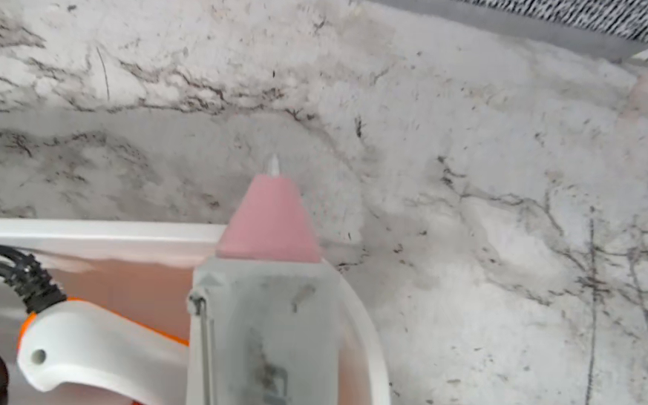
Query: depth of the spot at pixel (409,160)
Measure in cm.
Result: 24.4 centimetres.
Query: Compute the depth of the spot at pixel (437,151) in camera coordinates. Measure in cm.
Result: 24.7 centimetres.
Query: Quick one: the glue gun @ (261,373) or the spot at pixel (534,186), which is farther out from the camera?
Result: The spot at pixel (534,186).
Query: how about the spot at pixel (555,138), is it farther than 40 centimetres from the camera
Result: No.
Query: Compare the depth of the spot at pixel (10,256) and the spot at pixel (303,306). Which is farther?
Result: The spot at pixel (10,256).
